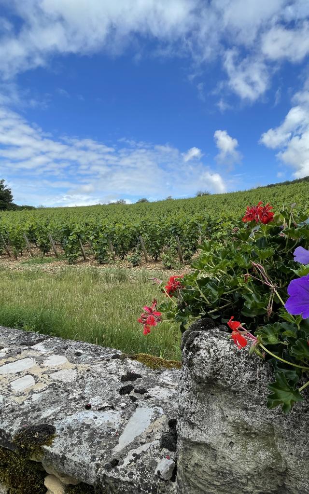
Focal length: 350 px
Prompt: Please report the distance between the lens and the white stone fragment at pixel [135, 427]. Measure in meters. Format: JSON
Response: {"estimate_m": 0.815}

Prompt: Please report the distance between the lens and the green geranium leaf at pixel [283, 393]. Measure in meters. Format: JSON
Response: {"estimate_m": 0.512}

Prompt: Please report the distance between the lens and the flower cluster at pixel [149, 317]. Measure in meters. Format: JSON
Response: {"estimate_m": 0.698}

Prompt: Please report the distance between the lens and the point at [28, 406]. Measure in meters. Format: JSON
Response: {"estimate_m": 0.926}

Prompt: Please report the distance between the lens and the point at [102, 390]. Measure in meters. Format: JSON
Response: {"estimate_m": 0.964}

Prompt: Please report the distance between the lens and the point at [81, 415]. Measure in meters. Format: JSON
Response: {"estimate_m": 0.872}

